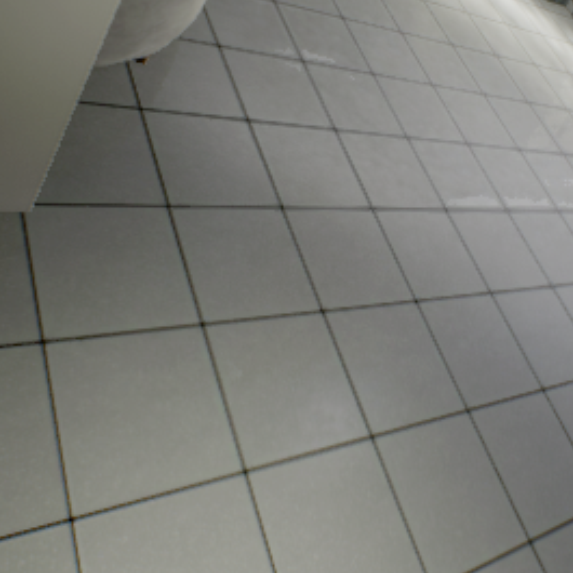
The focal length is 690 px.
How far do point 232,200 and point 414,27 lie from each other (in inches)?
97.2

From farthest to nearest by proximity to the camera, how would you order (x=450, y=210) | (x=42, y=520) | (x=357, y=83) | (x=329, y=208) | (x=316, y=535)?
(x=357, y=83), (x=450, y=210), (x=329, y=208), (x=316, y=535), (x=42, y=520)

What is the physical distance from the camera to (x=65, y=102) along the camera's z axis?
2.02m

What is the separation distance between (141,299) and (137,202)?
1.34ft

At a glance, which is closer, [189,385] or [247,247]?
[189,385]

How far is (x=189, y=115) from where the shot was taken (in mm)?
2993

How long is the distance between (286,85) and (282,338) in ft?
4.83

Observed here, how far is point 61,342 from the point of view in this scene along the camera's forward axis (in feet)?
7.30

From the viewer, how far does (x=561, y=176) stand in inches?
170

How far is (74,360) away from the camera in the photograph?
7.27 feet

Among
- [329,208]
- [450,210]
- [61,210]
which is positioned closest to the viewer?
[61,210]

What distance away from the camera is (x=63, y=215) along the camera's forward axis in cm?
246

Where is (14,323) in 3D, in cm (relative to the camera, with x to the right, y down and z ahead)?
(-76, 8, 219)

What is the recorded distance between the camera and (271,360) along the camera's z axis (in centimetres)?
252

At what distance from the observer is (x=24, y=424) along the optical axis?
2.06 meters

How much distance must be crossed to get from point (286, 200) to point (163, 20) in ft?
2.89

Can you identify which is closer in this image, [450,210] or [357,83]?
[450,210]

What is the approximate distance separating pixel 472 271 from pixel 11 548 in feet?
7.19

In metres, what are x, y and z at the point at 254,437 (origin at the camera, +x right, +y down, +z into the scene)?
(-0.08, 0.45, 2.34)

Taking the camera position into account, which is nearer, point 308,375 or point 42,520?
point 42,520

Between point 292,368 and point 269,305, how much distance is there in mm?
253

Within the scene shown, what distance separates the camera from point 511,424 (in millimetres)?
2875

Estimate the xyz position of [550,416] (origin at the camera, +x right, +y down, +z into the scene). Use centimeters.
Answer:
(116, 55, 301)
